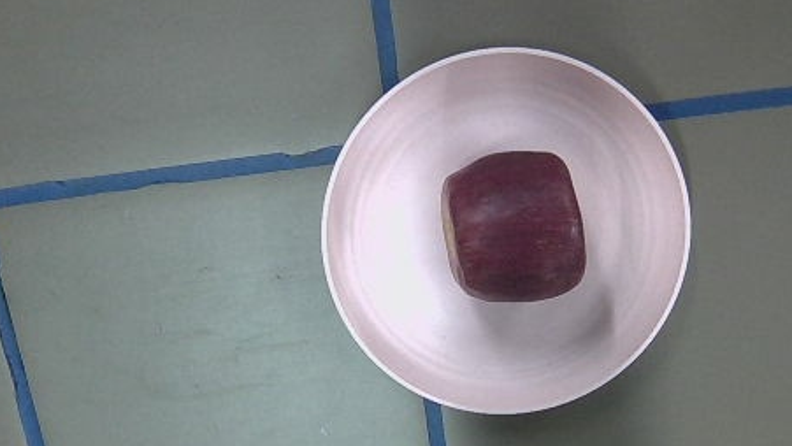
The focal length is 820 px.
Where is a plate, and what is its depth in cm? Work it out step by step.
Pixel: (381, 311)
Edge pixels: (322, 231), (691, 231)
Size in the image = 691 - 322 = 369 px
Actual size ≈ 19.3 cm
Depth = focal length * actual size / size in the image = 820 * 19.3 / 369 = 42.9 cm
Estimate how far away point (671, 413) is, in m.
0.485
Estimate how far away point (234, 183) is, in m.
0.447
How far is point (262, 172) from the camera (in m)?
0.446
